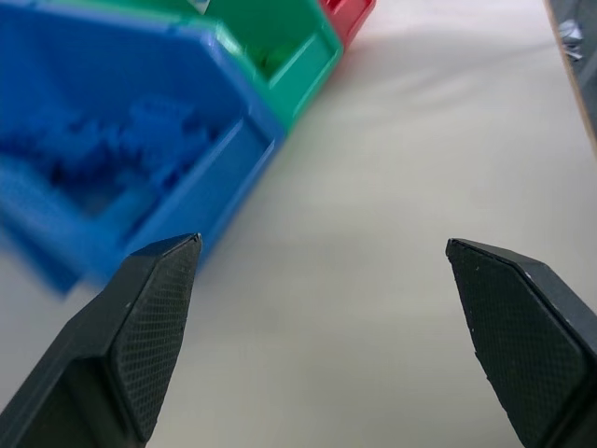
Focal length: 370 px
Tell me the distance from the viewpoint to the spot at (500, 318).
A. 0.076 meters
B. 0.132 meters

A. 0.076 meters

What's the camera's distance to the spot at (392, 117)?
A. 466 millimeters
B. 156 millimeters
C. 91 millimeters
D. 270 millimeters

D. 270 millimeters

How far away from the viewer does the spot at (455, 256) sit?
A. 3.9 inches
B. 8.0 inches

A. 3.9 inches

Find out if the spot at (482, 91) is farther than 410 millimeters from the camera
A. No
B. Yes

A. No

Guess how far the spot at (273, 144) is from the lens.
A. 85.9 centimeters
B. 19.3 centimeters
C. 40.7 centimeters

B. 19.3 centimeters

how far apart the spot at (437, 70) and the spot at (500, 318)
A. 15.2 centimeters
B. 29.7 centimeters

B. 29.7 centimeters

